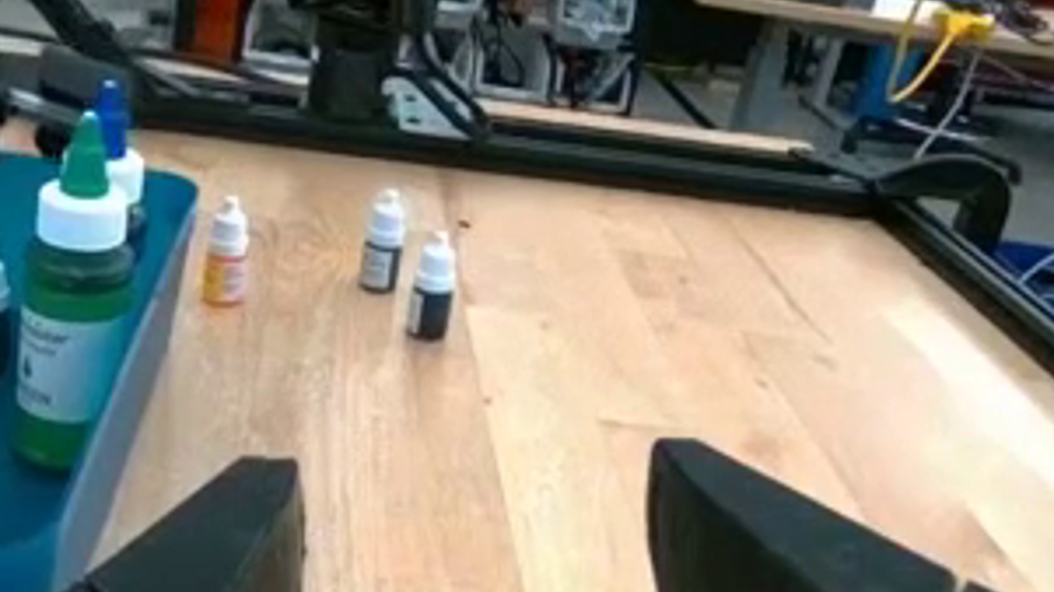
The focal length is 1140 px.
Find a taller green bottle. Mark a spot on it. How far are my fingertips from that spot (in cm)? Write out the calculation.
Where the fingertips would meet: pixel (482, 483), depth ≈ 10.9 cm
Taller green bottle: pixel (78, 253), depth ≈ 34.6 cm
Forward = object depth - fingertip depth = 34.6 - 10.9 = 23.7 cm
Right of the fingertips ≈ -10.0 cm
Down from the fingertips ≈ -3.0 cm
Total distance = √(forward² + right² + down²) = √(23.7² + (-10.0)² + (-3.0)²) = 25.9 cm
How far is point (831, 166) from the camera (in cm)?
77.8
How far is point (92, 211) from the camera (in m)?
0.343
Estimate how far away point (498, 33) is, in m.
2.405
